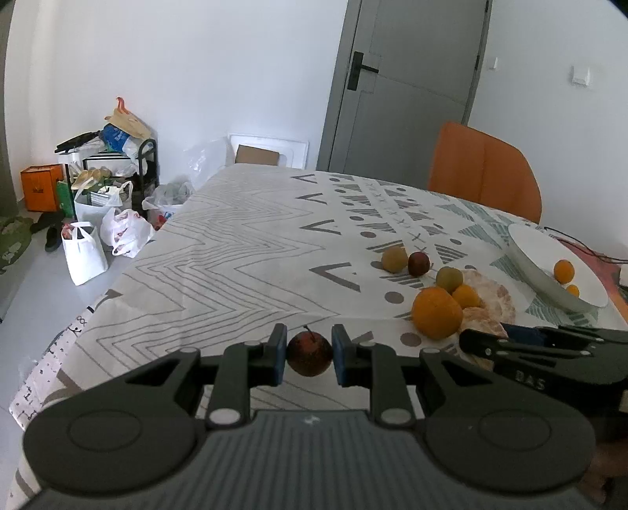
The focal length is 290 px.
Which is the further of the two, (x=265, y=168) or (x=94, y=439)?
(x=265, y=168)

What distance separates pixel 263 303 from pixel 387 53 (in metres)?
1.71

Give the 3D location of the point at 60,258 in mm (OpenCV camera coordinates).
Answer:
(-1463, -21, 1229)

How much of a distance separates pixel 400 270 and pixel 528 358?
16.3cm

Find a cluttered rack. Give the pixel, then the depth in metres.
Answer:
(141, 164), 1.423 metres

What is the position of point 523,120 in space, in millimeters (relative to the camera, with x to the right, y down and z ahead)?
(1065, -716, 1060)

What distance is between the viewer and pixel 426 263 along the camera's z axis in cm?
28.4

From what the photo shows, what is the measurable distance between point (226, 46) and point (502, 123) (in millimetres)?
1598

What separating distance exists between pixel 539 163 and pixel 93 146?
95.44 inches

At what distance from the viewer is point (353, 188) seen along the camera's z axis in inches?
18.38

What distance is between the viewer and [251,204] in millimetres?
363

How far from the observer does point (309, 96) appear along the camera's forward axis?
1480 millimetres

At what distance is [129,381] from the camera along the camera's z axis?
0.07 metres

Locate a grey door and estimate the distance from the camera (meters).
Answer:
(404, 82), 1.423 meters

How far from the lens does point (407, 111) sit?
1.53 m

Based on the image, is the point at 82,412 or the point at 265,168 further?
the point at 265,168

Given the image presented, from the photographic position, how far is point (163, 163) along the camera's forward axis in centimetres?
162.1

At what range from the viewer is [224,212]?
1.093ft

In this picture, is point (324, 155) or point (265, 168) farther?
point (324, 155)

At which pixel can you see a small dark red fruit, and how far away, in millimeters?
(309, 354), 126 millimeters
